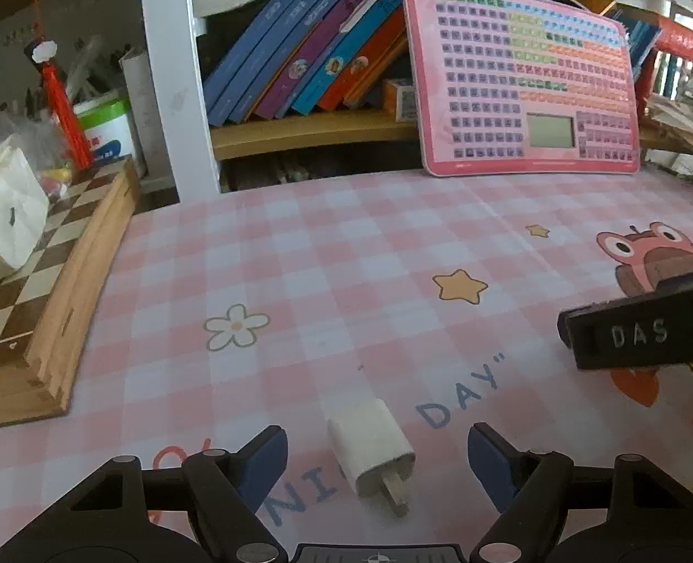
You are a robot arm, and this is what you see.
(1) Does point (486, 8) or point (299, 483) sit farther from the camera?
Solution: Point (486, 8)
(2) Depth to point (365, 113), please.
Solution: 43.8 centimetres
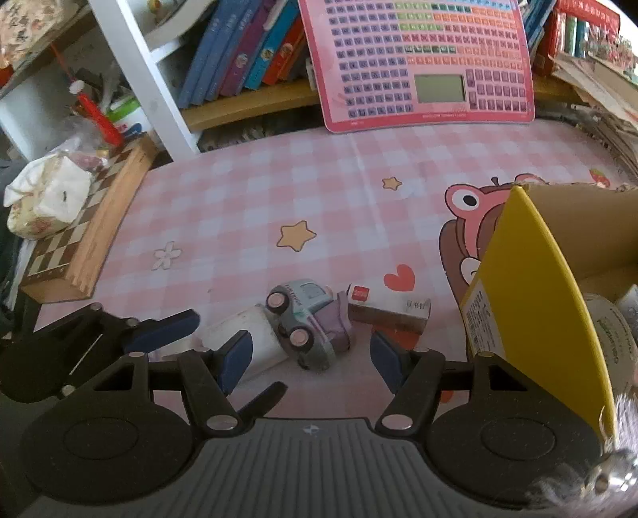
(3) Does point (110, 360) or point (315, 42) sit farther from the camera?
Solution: Point (315, 42)
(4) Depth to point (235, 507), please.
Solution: 3.3 centimetres
